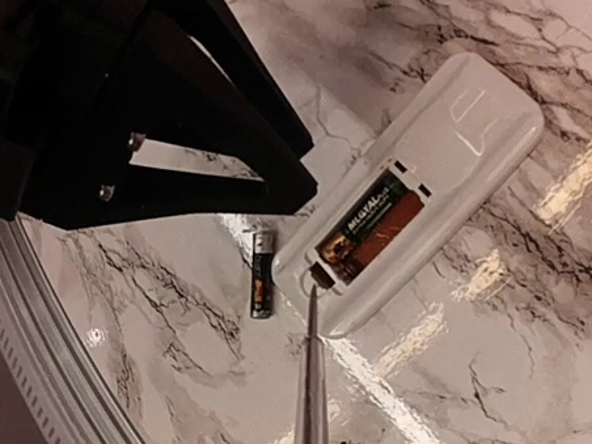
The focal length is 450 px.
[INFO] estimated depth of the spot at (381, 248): 17.6 cm
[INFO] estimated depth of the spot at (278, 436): 21.9 cm
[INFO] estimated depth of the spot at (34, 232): 33.2 cm
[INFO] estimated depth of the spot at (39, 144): 7.8 cm
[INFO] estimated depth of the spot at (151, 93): 9.6 cm
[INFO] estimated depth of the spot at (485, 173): 15.8 cm
